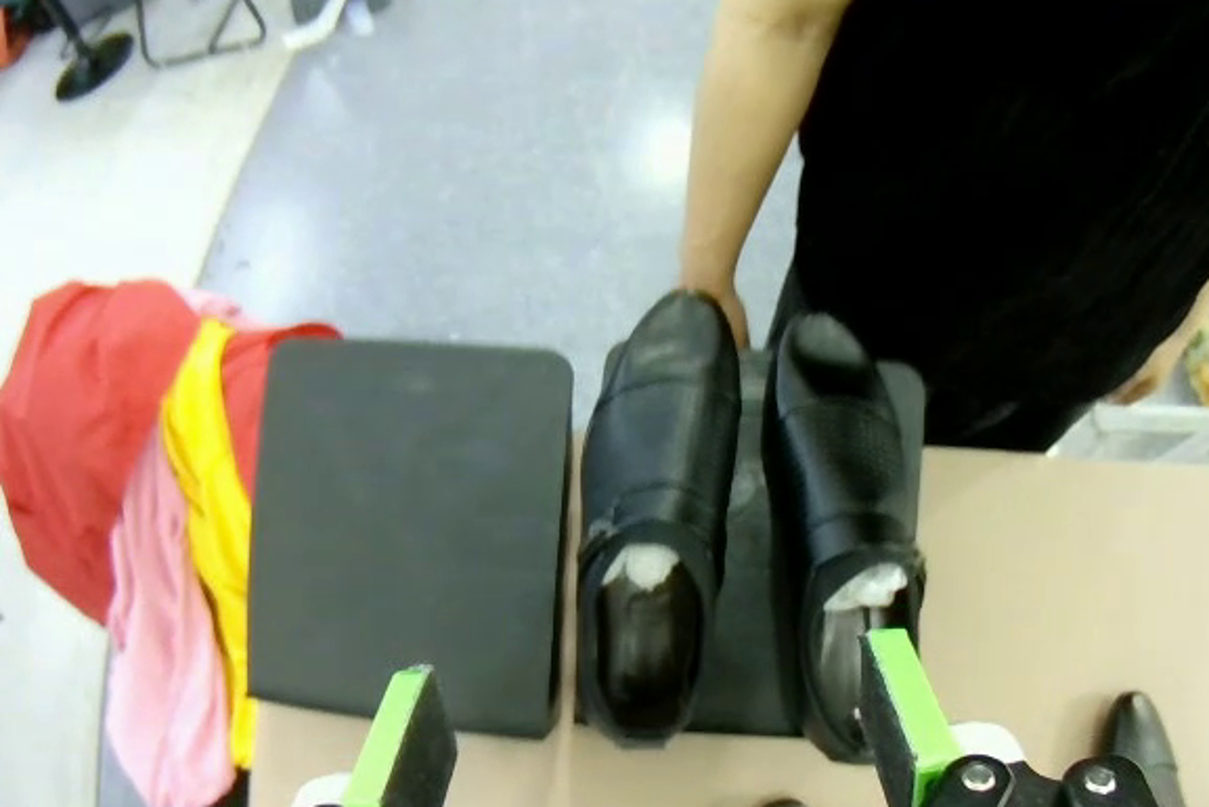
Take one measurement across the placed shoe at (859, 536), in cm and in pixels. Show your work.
Actual size ~ 7.5 cm
Edge pixels: (783, 539), (915, 534)
Size in the image = sqrt((915 - 783)**2 + (539 - 534)**2) = 132 px
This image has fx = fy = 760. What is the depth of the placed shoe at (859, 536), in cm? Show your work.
Distance = focal length * actual size / size in the image = 760 * 7.5 / 132 = 43.2 cm
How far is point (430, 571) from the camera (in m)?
0.47
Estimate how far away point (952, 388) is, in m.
0.59
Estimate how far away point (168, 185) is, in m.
1.82
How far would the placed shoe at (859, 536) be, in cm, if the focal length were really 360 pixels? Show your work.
Distance = focal length * actual size / size in the image = 360 * 7.5 / 132 = 20.5 cm
